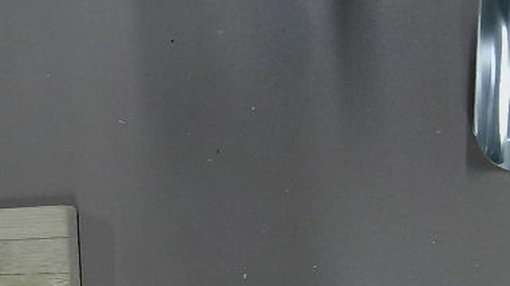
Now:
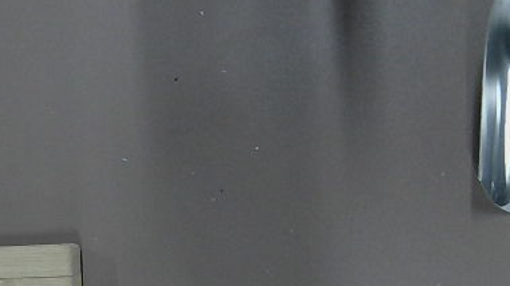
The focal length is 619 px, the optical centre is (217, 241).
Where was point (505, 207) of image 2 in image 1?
[500, 165]
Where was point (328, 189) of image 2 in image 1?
[324, 149]
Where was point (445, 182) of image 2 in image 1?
[440, 141]
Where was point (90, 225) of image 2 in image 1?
[87, 187]
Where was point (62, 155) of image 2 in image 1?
[59, 118]
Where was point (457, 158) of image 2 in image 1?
[452, 116]
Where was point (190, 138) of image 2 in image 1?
[187, 100]
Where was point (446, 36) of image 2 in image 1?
out of view
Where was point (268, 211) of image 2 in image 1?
[264, 172]
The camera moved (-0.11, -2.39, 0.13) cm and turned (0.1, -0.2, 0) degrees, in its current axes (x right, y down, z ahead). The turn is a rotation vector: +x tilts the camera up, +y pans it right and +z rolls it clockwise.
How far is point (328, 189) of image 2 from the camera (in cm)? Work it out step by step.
Same point in image 1: (324, 149)
Lens distortion: small
Without the rotation = (324, 149) rotated by (-0.1, 0.2, 0) degrees = (326, 150)
Parallax in y = 150 - 189 = -39 px
Pixels from centre = 150 - 241 = -91 px
Depth = (focal length * move down - pixels from centre * move ahead) / parallax = (619 * (-2.39) - (-91) * 0.13) / (-39) = (-1479.41 - (-11.83)) / (-39) = -1467.58 / (-39) = 37.6 cm
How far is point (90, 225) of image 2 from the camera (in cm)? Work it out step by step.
Same point in image 1: (87, 187)
Lens distortion: small
Without the rotation = (87, 187) rotated by (-0.1, 0.2, 0) degrees = (89, 188)
Parallax in y = 188 - 225 = -37 px
Pixels from centre = 188 - 241 = -53 px
Depth = (focal length * move down - pixels from centre * move ahead) / parallax = (619 * (-2.39) - (-53) * 0.13) / (-37) = (-1479.41 - (-6.89)) / (-37) = -1472.52 / (-37) = 39.8 cm
